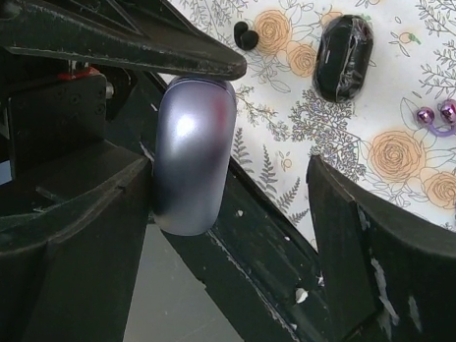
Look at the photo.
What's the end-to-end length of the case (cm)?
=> 5.9
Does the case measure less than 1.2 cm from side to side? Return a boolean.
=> False
